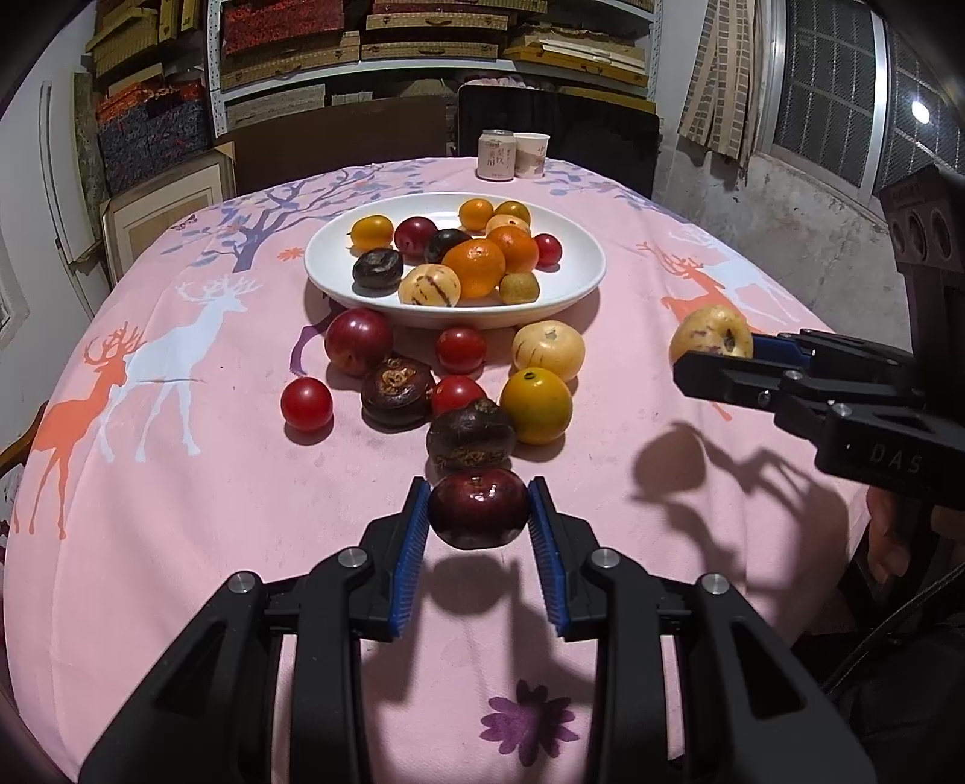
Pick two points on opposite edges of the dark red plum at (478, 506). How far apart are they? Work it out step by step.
True size: about 2.4 cm
Edge pixels: (475, 469), (482, 549)
Apparent size = sqrt((482 - 475)^2 + (549 - 469)^2) = 80 px
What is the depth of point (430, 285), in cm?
21.8
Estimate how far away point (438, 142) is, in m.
1.193
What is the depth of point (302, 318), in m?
0.261
